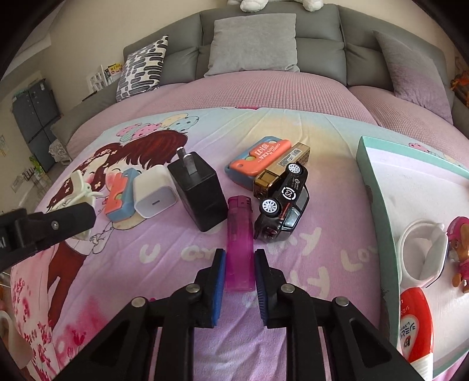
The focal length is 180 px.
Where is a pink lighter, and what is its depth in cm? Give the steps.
Pixel: (239, 243)
Edges: (226, 243), (253, 243)
Span in pixels = 253 − 226 = 27 px
Actual span ≈ 1.9 cm
Distance from the camera = focal length × actual span / span in pixels = 180 × 1.9 / 27 = 12.7 cm
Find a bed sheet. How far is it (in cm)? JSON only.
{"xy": [322, 264], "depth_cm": 11.4}
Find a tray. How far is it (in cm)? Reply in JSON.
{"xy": [378, 205], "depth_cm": 11.0}
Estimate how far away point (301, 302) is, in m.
0.067
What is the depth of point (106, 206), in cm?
16.3
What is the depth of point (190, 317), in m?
0.063
